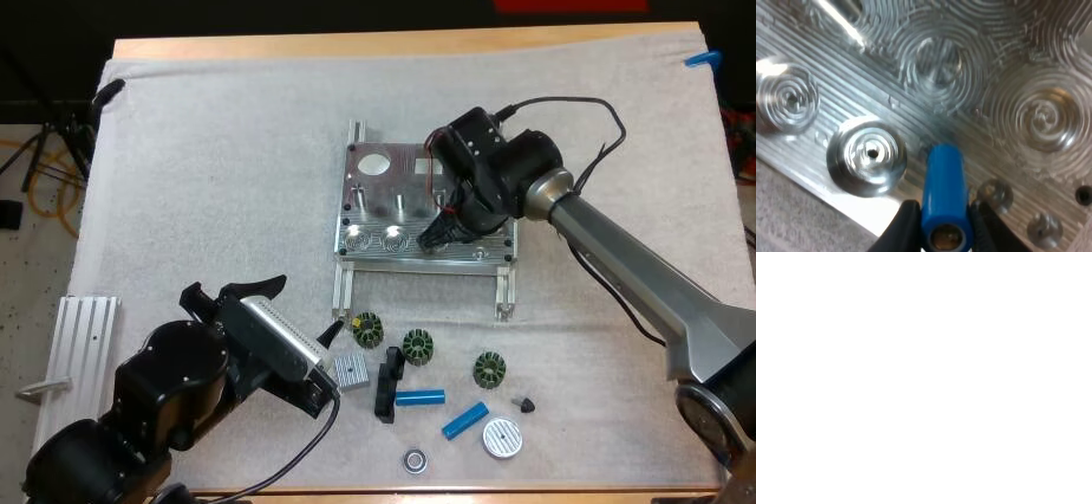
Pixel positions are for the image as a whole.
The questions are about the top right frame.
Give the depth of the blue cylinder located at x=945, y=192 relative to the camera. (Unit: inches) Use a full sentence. The blue cylinder located at x=945, y=192 is at a depth of 4.5 in.
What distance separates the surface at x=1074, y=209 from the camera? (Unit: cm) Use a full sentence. Seen from the camera, the surface at x=1074, y=209 lies at a depth of 16.1 cm.
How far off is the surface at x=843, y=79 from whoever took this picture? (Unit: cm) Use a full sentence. The surface at x=843, y=79 is at a depth of 15.4 cm.
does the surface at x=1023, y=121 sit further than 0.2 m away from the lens Nope
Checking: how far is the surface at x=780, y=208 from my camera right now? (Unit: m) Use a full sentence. The surface at x=780, y=208 has a depth from the camera of 0.215 m.
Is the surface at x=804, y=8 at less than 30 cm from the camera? Yep
